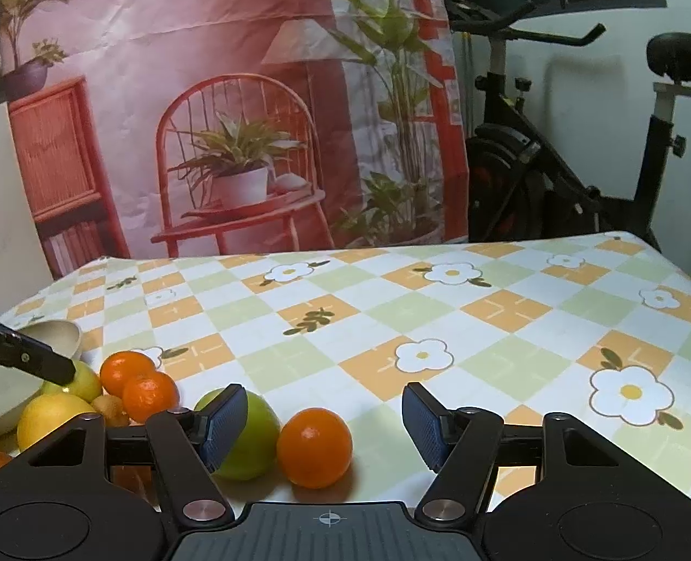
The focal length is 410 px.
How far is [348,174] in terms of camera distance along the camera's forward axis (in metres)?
1.10

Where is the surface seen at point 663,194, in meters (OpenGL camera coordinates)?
(1.004, 0.279, -0.970)

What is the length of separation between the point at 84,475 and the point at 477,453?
3.02 inches

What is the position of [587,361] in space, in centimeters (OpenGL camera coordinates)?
(15.6, -5.1, -22.6)

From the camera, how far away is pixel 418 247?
472mm

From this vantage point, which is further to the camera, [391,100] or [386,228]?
[386,228]

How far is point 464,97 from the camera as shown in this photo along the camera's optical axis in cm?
125.2

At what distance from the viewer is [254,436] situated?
0.571ft

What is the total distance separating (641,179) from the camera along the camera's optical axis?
2.637 ft

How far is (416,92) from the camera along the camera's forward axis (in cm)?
111.2

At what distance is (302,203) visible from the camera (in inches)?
41.85

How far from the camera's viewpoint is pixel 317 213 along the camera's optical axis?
1.09m

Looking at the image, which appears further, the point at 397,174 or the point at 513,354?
the point at 397,174

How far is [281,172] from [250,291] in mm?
661

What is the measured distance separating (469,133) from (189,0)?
0.97 meters

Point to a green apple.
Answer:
(251, 441)

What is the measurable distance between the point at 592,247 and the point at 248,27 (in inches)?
35.48

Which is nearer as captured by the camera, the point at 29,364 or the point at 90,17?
the point at 29,364
